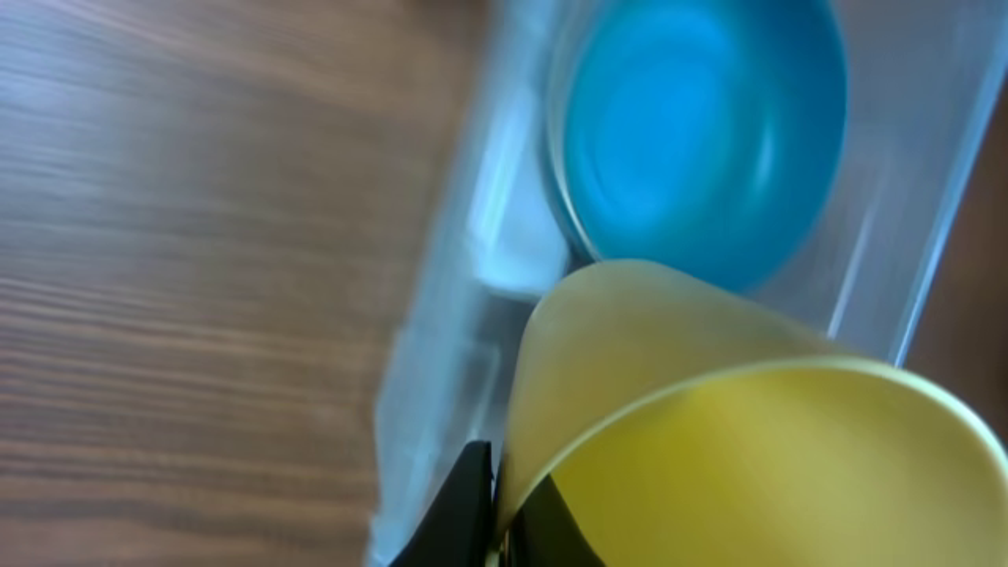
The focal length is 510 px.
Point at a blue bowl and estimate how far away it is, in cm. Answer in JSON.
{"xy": [698, 118], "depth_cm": 34.3}
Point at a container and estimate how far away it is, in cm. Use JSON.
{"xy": [925, 46], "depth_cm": 43.8}
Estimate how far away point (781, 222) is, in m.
0.34
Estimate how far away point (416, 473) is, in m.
0.33
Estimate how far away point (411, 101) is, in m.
0.29
